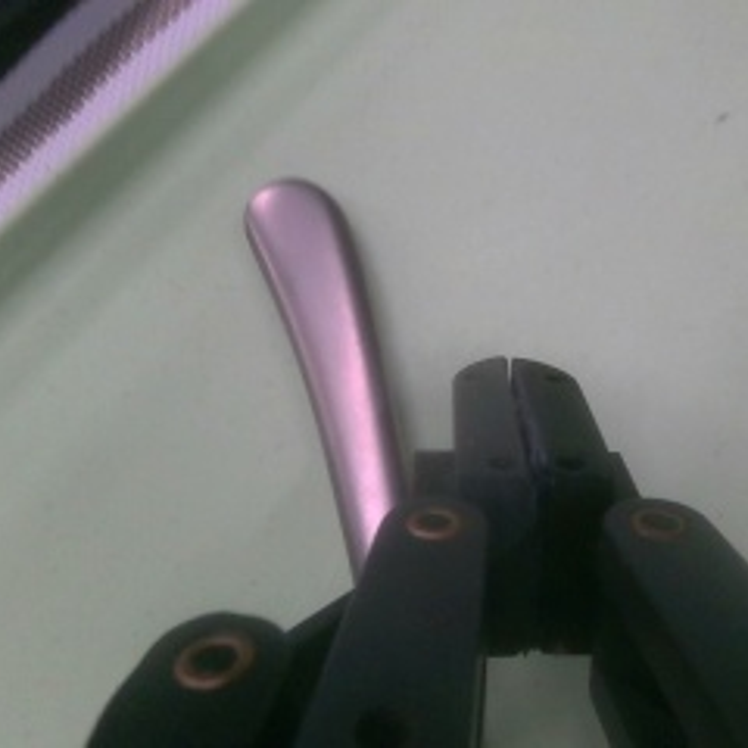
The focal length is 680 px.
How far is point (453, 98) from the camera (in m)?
0.143
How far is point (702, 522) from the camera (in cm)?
7.2
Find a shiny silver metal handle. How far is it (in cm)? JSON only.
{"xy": [297, 232], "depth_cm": 13.1}
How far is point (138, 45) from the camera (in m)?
0.153
